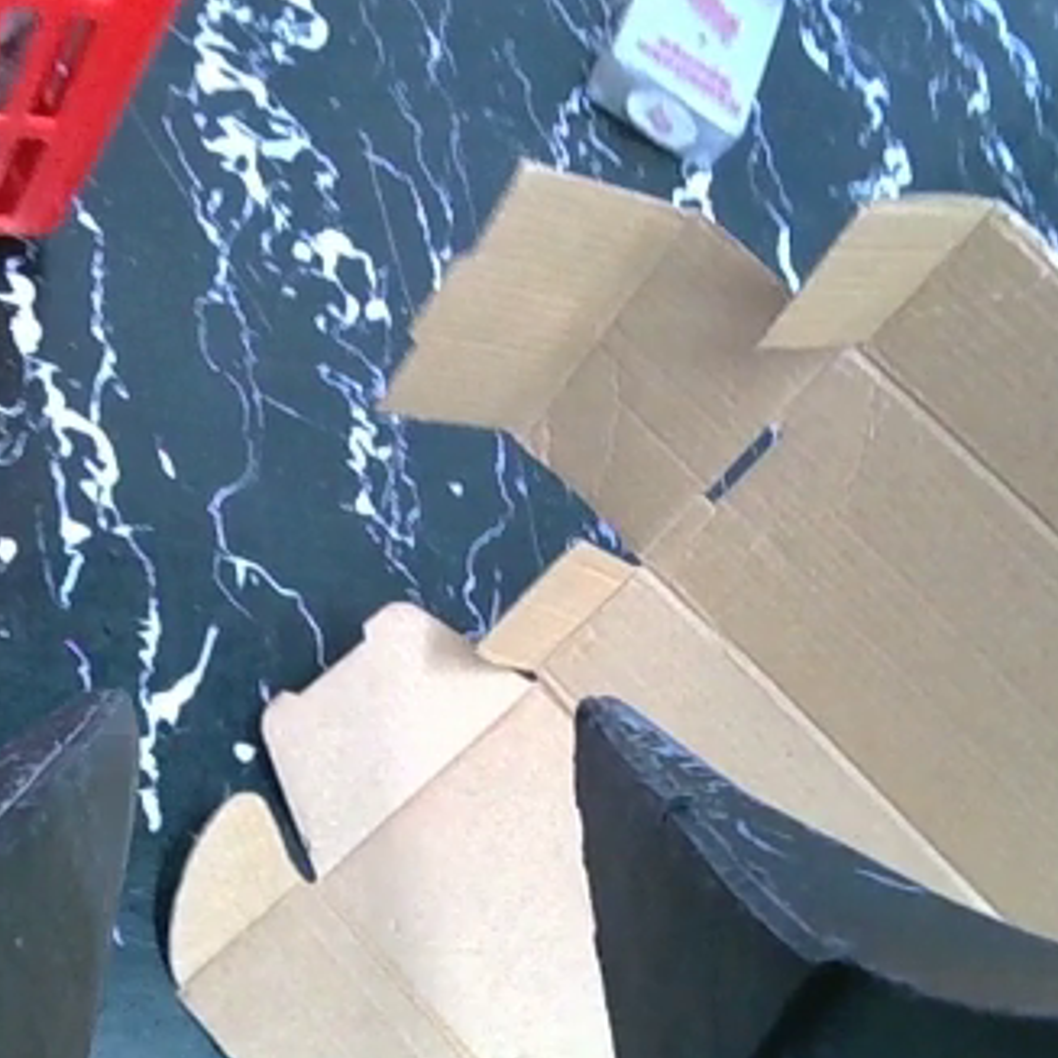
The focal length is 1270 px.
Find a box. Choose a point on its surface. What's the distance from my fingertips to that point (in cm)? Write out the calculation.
Where the fingertips would meet: pixel (351, 725), depth ≈ 14.9 cm
Box: pixel (681, 66), depth ≈ 54.9 cm
Ahead = object depth − fingertip depth = 54.9 − 14.9 = 40.0 cm
Right of the fingertips ≈ 13.9 cm
Down from the fingertips ≈ -23.6 cm
Straight-line distance = √(ahead² + right² + down²) = √(40.0² + 13.9² + (-23.6)²) = 48.5 cm
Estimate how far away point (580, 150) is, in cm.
54.1
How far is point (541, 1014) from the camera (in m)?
0.366
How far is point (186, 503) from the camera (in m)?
0.394
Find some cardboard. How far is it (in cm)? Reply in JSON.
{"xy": [933, 629], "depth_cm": 30.6}
